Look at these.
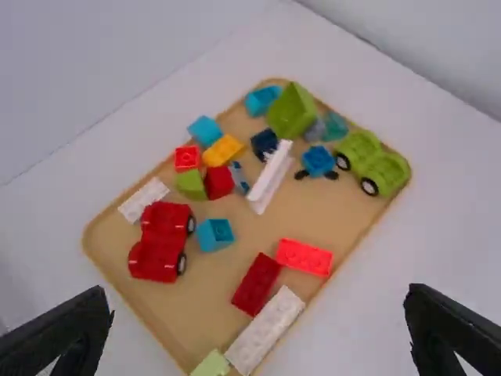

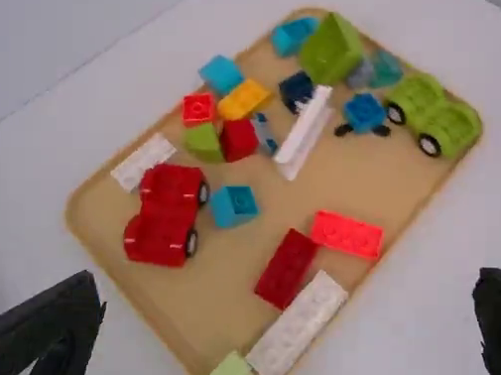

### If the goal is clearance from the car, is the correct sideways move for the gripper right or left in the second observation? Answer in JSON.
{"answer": "left"}

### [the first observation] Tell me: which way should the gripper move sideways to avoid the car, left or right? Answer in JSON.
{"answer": "left"}

